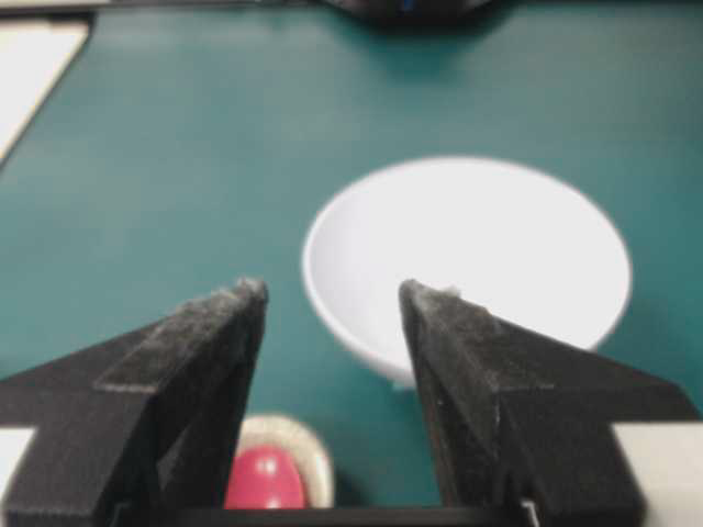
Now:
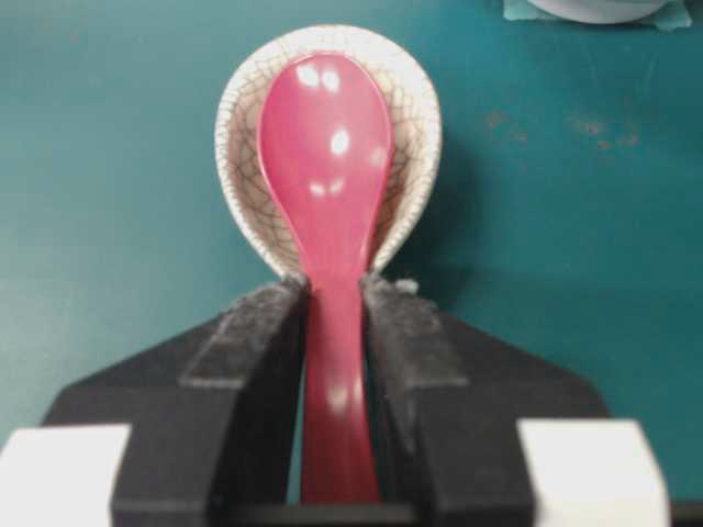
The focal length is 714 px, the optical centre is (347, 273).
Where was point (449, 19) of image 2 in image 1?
[355, 393]
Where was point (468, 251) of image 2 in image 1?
out of view
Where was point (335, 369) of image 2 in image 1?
out of view
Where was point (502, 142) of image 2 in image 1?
[385, 491]
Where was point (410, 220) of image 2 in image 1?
out of view
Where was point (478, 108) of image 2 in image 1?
[370, 464]
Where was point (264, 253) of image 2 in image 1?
out of view
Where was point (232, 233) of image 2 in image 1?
out of view
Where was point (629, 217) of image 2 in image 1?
out of view
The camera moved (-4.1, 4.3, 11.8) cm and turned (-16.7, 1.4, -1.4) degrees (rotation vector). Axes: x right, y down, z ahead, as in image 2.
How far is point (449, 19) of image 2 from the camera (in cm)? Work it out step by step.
Match in image 1: (355, 393)
Lens distortion: small
With the camera's turn undone = (355, 393) rotated by (16.7, -1.4, 1.4) degrees = (337, 183)
Shift in y = 183 - 19 = 164 px
Pixels from centre = 183 - 273 = -90 px
Depth = (focal length × move down - pixels from centre × move ahead) / shift = (714 × 4.3 - (-90) × 11.8) / 164 = (3070.2 - (-1062)) / 164 = 4132.2 / 164 = 25.2 cm
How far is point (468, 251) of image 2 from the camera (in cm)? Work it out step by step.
Match in image 1: out of view, so can't triangulate
Estimated depth ≈ 20.6 cm
